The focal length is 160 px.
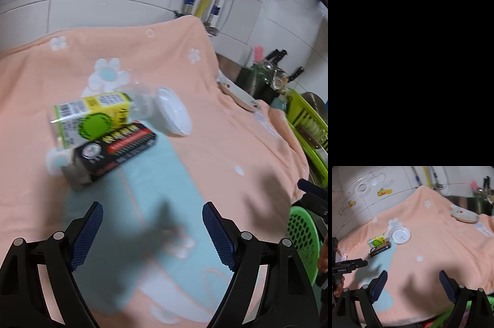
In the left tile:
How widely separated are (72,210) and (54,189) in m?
0.04

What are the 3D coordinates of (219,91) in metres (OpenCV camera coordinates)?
(0.170, -0.216, 0.414)

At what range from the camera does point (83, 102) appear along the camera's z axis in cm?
17.2

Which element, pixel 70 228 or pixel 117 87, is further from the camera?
pixel 117 87

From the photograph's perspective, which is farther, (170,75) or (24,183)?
(170,75)

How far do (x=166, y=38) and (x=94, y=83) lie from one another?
23.0cm

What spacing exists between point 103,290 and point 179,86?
43.3 centimetres

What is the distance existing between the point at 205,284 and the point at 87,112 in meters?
0.24

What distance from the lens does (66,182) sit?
0.515ft

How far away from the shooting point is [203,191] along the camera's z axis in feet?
0.68

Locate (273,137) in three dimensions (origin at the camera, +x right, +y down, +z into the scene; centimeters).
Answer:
(35.3, -8.2, 40.4)

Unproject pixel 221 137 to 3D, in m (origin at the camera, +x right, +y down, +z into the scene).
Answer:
(0.119, -0.054, 0.298)

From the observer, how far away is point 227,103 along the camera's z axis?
394mm

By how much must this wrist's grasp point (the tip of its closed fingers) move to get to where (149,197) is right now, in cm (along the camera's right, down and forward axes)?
(-0.6, 0.5, 4.9)

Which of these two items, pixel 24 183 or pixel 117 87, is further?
pixel 117 87

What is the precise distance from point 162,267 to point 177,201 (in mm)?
81

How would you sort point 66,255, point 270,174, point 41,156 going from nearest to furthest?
point 66,255 → point 41,156 → point 270,174

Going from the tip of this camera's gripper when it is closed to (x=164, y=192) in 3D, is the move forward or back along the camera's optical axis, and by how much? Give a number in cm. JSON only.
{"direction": "forward", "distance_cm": 5.9}

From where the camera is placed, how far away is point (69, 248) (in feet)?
0.21

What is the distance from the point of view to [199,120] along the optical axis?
0.31 meters

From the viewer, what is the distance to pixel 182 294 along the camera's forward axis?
4.67 inches

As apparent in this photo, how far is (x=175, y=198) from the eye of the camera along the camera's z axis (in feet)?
0.62

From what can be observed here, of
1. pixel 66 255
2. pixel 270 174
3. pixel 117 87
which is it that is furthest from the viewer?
pixel 117 87

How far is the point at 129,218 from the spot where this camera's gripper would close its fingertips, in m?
0.04

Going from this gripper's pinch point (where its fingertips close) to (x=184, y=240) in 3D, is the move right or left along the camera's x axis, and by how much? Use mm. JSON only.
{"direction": "right", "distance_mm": 34}

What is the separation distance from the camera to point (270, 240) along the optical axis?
18.3 centimetres

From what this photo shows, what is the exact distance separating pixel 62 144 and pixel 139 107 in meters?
0.12
